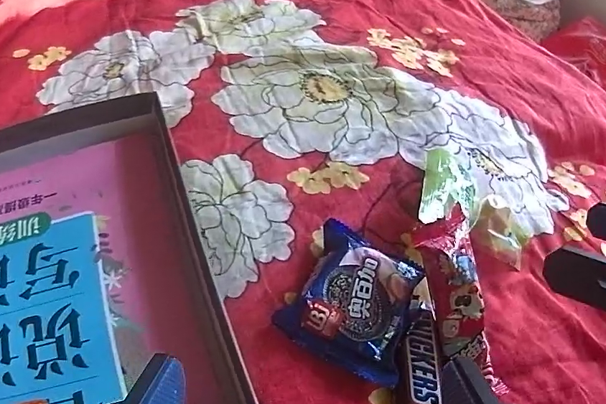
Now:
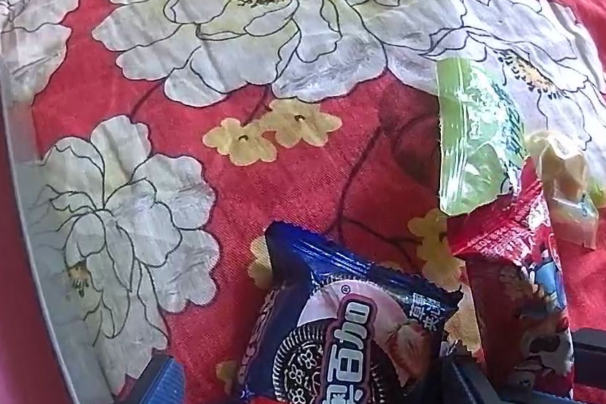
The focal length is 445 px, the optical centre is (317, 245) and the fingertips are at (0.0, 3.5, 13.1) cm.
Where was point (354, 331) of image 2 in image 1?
[368, 273]
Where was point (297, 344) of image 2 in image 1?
[338, 275]
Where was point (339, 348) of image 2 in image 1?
[359, 280]
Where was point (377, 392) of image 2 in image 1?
[378, 305]
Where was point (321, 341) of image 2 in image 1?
[350, 275]
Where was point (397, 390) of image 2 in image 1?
[389, 305]
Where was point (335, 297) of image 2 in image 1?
[360, 255]
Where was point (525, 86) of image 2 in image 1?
[483, 171]
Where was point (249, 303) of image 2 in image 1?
[308, 263]
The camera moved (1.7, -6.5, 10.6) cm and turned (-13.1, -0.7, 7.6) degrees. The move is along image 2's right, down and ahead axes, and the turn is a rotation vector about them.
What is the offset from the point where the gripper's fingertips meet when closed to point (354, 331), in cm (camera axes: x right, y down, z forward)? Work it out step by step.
Same point in image 1: (368, 273)
Lens distortion: small
Corrected for the turn = (368, 273) rotated by (13.1, 0.7, -7.6) degrees = (371, 163)
Parallax in y = 163 - 331 = -168 px
Pixels from centre = 163 - 245 = -82 px
Depth = (focal length * move down - pixels from centre * move ahead) / parallax = (445 * (-6.5) - (-82) * 10.6) / (-168) = (-2892.5 - (-869.2)) / (-168) = -2023.3 / (-168) = 12.0 cm
Right of the camera = (x - centre x) * depth / focal length = (354 - 317) * 12.0 / 445 = 1.0 cm
Down from the camera = (y - centre y) * depth / focal length = (331 - 245) * 12.0 / 445 = 2.3 cm
Offset = (right, down, depth) - fingertips = (1.0, 2.3, 12.0) - (0.0, 3.5, 13.1) = (1.0, -1.2, -1.1) cm
Would the fingertips close on that exact spot? maybe
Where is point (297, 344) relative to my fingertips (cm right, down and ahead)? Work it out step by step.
Same point in image 1: (338, 275)
Lens distortion: small
Corrected for the turn = (338, 275) rotated by (13.1, 0.7, -7.6) degrees = (341, 169)
Parallax in y = 169 - 344 = -175 px
Pixels from centre = 169 - 245 = -76 px
Depth = (focal length * move down - pixels from centre * move ahead) / parallax = (445 * (-6.5) - (-76) * 10.6) / (-175) = (-2892.5 - (-805.6)) / (-175) = -2086.9 / (-175) = 11.9 cm
Right of the camera = (x - centre x) * depth / focal length = (297 - 317) * 11.9 / 445 = -0.5 cm
Down from the camera = (y - centre y) * depth / focal length = (344 - 245) * 11.9 / 445 = 2.6 cm
Offset = (right, down, depth) - fingertips = (-0.5, 2.6, 11.9) - (0.0, 3.5, 13.1) = (-0.5, -0.9, -1.2) cm
Would the fingertips close on that exact spot? maybe
